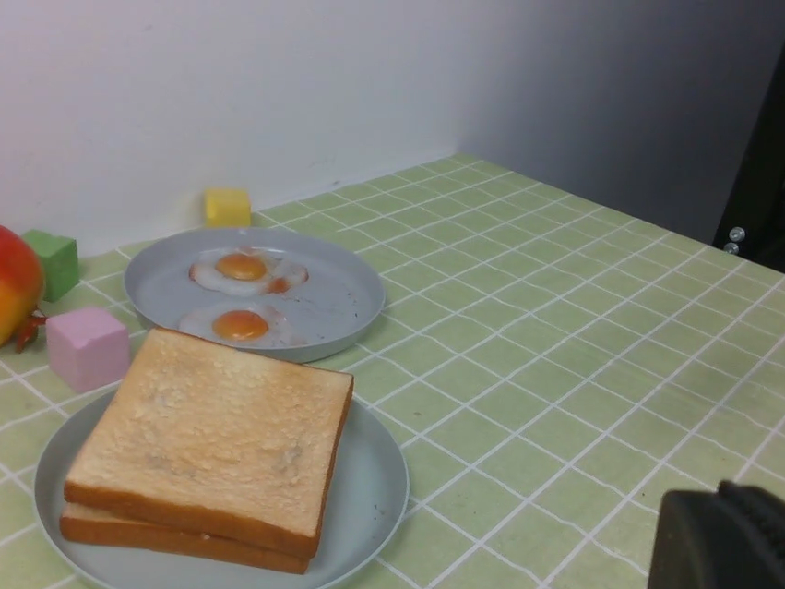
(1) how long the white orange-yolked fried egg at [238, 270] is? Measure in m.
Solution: 0.098 m.
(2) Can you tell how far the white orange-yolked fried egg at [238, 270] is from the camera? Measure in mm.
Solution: 684 mm.
